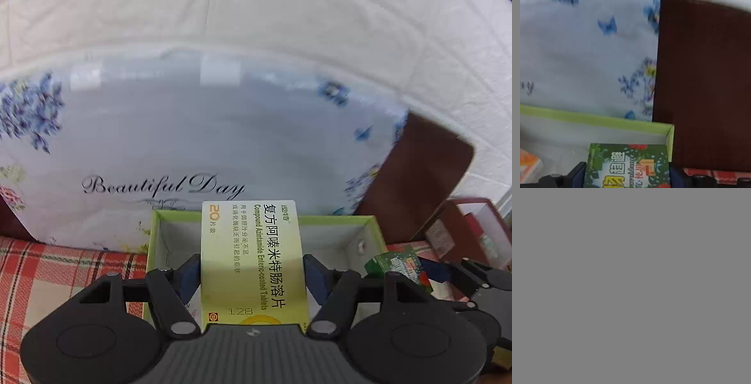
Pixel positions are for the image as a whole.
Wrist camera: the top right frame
lens-to-green flowered box at pixel 628,186 distance ... 11.3 centimetres
pixel 663,153 z-depth ... 13.0 centimetres
depth at the green-rimmed box at pixel 586,117 ... 25.9 centimetres
pixel 609,48 depth from viewpoint ... 21.4 centimetres
the dark brown panel at pixel 732,91 camera range ... 22.4 centimetres
camera range to pixel 672,101 ... 24.3 centimetres
sensor-to-pixel 564,155 distance ... 29.5 centimetres
